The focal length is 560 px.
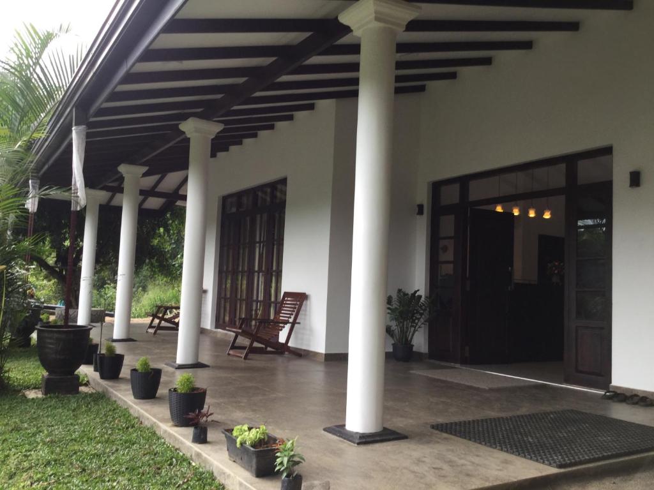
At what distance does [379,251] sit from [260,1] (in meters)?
2.07

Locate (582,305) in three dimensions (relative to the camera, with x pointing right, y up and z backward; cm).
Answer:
(269, -64, -593)

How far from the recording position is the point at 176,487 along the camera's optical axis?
293cm

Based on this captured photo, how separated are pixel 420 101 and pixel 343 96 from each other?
55.2 inches

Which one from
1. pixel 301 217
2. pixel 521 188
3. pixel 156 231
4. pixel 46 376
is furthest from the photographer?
pixel 156 231

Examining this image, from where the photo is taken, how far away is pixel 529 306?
26.8ft

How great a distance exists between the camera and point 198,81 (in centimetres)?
571

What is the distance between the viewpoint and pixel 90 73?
5.00 m

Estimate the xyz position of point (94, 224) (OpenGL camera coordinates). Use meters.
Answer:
(-4.35, 0.38, -10.51)

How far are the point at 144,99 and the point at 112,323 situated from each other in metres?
8.68

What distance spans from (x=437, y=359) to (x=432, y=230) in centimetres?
177

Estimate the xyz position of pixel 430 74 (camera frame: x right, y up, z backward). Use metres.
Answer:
(1.37, 2.26, -7.43)

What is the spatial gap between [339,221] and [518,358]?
3224 mm

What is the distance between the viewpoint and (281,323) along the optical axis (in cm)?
738

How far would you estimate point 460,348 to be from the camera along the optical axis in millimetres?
7328

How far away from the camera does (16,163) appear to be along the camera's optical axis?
5.82 m

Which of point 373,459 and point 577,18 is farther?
point 577,18

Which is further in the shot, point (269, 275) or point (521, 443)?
point (269, 275)

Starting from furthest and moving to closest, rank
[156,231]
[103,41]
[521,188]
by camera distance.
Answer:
[156,231]
[521,188]
[103,41]

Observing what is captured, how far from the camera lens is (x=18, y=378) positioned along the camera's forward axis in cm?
612

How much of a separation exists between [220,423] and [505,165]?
465cm

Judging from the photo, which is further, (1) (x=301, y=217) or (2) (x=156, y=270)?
(2) (x=156, y=270)

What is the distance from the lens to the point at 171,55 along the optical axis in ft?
15.3
